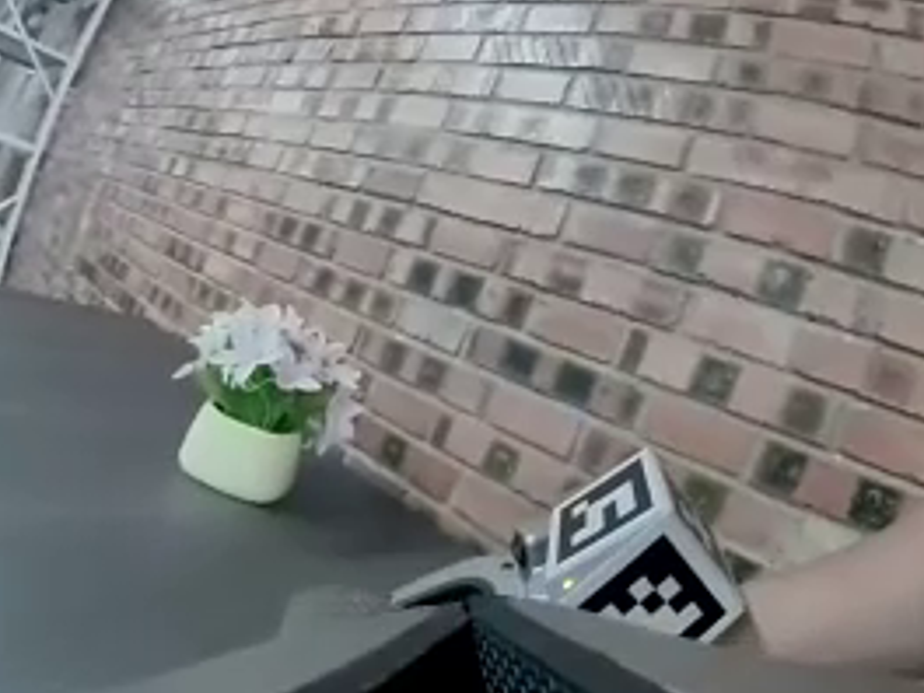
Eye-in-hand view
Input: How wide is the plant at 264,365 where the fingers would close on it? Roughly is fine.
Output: 12 cm
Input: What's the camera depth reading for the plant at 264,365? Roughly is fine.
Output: 50 cm
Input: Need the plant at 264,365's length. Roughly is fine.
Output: 19 cm
